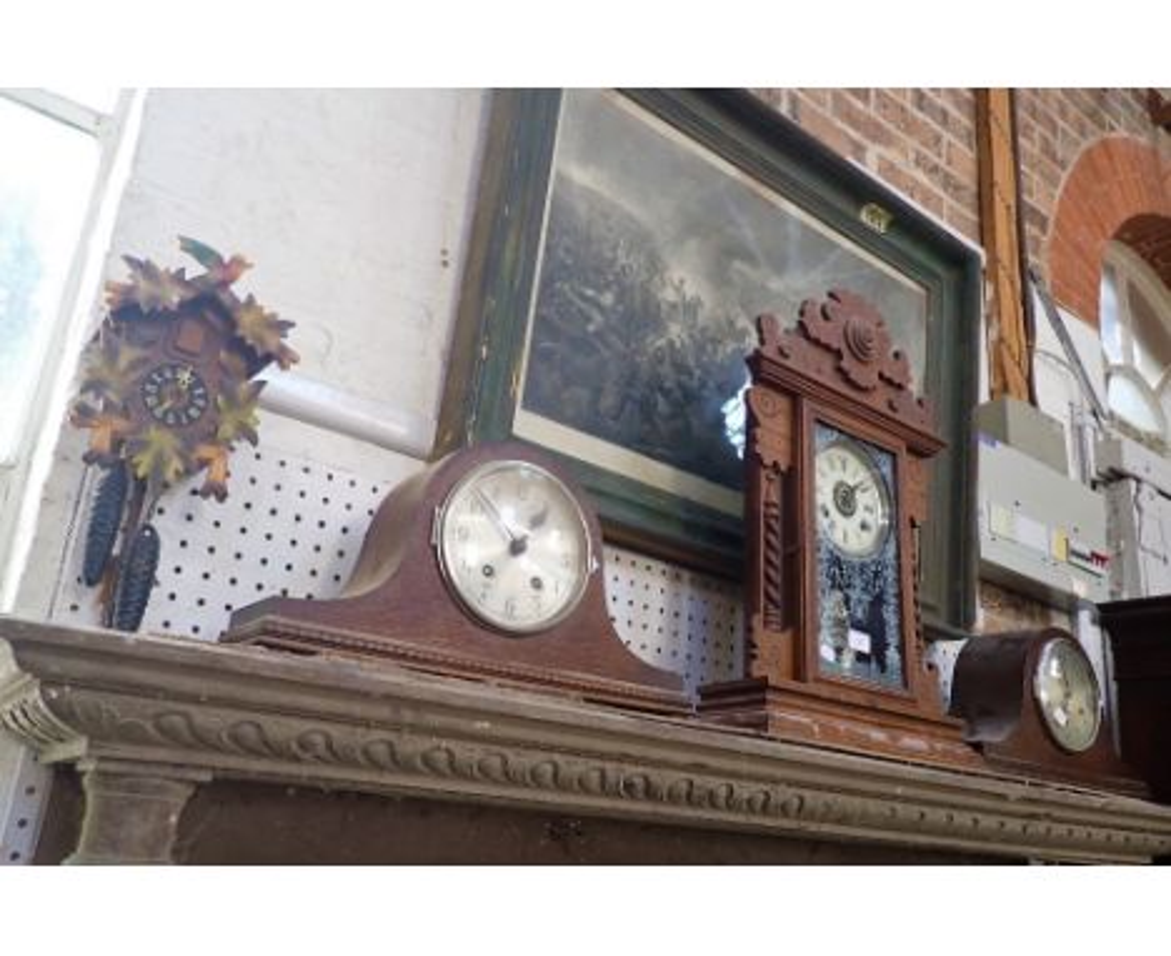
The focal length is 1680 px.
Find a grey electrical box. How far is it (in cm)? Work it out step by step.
Location: (1042, 529)
Edges: (982, 436), (1092, 599)
Size in the image = √((1092 - 982)² + (599 - 436)²) = 197 px
Real size ≈ 31.0 cm
Distance from the camera = focal length · real size / size in the image = 1680 · 31.0 / 197 = 264.4 cm
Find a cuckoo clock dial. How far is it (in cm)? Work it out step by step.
Location: (173, 394)
Edges: (146, 376), (201, 414)
Size in the image = √((201 - 146)² + (414 - 376)²) = 67 px
Real size ≈ 6.4 cm
Distance from the camera = focal length · real size / size in the image = 1680 · 6.4 / 67 = 160.5 cm
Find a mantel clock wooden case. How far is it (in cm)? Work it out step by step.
Location: (836, 541)
Edges: (826, 301), (846, 747)
Size in the image = √((846 - 826)² + (747 - 301)²) = 446 px
Real size ≈ 52.2 cm
Distance from the camera = focal length · real size / size in the image = 1680 · 52.2 / 446 = 196.6 cm
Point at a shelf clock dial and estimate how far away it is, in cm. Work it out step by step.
Location: (514, 546)
Edges: (484, 466), (544, 629)
Size in the image = √((544 - 484)² + (629 - 466)²) = 174 px
Real size ≈ 17.9 cm
Distance from the camera = focal length · real size / size in the image = 1680 · 17.9 / 174 = 172.8 cm
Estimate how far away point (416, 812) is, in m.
1.616
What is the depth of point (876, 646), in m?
1.975
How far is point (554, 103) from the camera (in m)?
2.044
